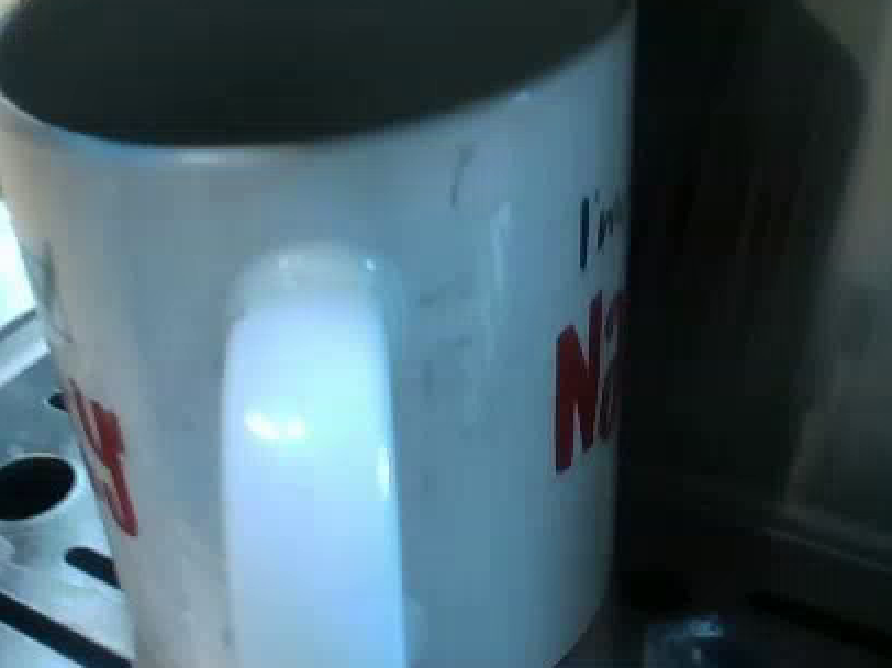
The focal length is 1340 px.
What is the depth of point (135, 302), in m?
0.15
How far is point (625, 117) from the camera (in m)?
0.16
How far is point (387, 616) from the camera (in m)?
0.13
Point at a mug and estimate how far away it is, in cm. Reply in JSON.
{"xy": [310, 150], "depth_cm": 13.8}
